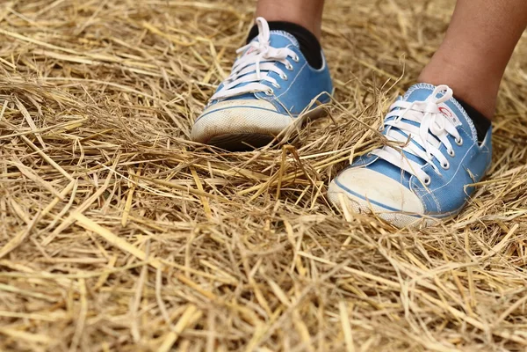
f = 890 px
Q1. Tell me the distance between the camera and the blue canvas upper at <450, 179>. Answer in a sentence.
A1. The camera is 866 millimetres from the blue canvas upper at <450, 179>.

Q2. hey which is further back, the spot at <185, 195> or the spot at <3, 69>
Tell me briefly.
A2. That's the spot at <3, 69>.

Q3. From where this photo was taken, how far away is the white rubber toe cap at <239, 120>? Answer in a sentence.
A3. The camera is 866 millimetres from the white rubber toe cap at <239, 120>.

Q4. Which has the lower depth value, the spot at <284, 57> or the spot at <403, 238>? Tell me briefly.
A4. Closer: the spot at <403, 238>

